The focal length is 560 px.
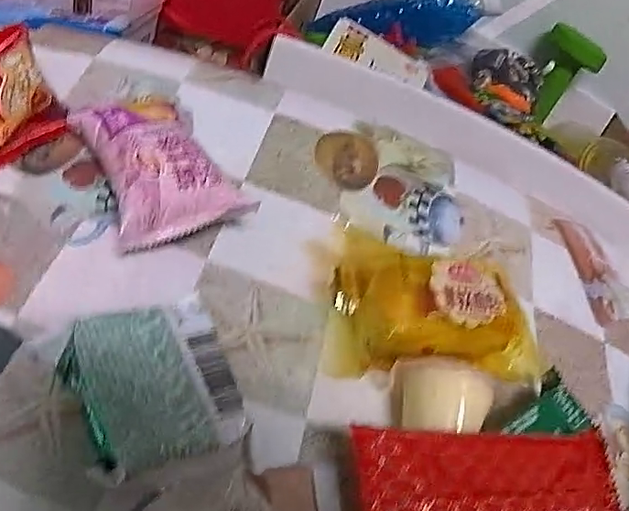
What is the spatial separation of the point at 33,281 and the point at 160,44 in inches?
15.22

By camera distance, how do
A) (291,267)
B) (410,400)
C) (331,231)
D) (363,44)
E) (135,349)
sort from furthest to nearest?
(363,44) > (331,231) > (291,267) > (410,400) > (135,349)

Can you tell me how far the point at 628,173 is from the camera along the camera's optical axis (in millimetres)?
496

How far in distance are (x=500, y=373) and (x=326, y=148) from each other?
16.7 centimetres

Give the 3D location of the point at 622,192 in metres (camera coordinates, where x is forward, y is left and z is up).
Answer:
(0.496, -0.301, 0.077)

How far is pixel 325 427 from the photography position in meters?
0.21

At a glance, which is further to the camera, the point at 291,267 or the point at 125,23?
the point at 125,23

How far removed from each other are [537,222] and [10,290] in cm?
33.1

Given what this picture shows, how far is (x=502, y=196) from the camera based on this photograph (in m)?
0.38

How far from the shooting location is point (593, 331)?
0.33m

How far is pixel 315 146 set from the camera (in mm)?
342

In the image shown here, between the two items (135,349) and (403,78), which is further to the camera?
(403,78)

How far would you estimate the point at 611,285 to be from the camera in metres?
0.37

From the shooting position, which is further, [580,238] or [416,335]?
[580,238]

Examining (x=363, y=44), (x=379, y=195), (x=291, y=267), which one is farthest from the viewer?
(x=363, y=44)

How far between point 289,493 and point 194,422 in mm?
48

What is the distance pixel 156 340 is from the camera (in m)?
0.18

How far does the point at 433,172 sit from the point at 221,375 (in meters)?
0.23

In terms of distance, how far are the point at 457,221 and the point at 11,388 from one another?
268 millimetres

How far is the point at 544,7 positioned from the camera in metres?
0.62

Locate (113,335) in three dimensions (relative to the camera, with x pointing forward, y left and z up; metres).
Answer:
(0.176, 0.066, -0.025)

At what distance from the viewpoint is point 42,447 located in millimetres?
167

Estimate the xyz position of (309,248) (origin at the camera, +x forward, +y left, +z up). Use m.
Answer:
(0.287, 0.002, 0.004)
